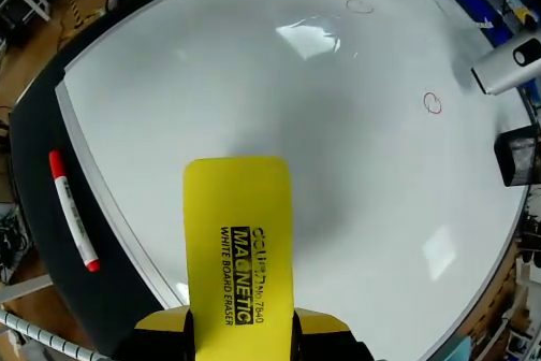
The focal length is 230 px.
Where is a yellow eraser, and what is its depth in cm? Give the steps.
Position in the image: (238, 197)
Opposite edges: (188, 269), (290, 264)
Span in the image = sqrt((290 - 188)**2 + (269 - 264)**2) = 102 px
Actual span ~ 4.2 cm
Depth = focal length * actual span / span in the image = 230 * 4.2 / 102 = 9.5 cm
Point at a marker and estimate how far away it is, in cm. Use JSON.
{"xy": [76, 226], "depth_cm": 18.1}
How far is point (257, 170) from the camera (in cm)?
9.2
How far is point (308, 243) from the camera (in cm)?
17.8
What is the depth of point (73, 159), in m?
0.19
